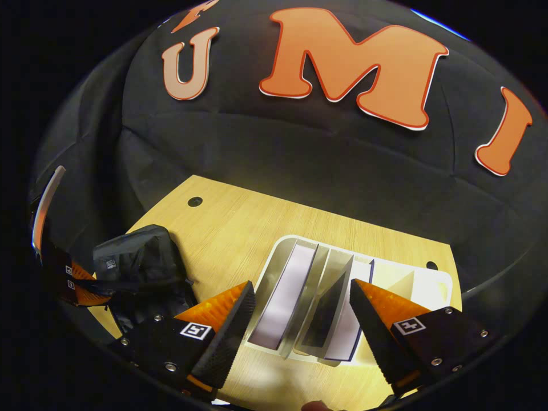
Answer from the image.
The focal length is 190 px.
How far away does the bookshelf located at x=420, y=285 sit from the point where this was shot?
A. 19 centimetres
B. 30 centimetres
A
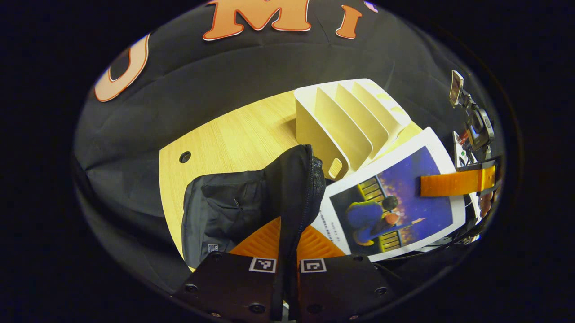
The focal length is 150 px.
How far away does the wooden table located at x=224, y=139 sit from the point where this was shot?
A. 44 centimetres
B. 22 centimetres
A
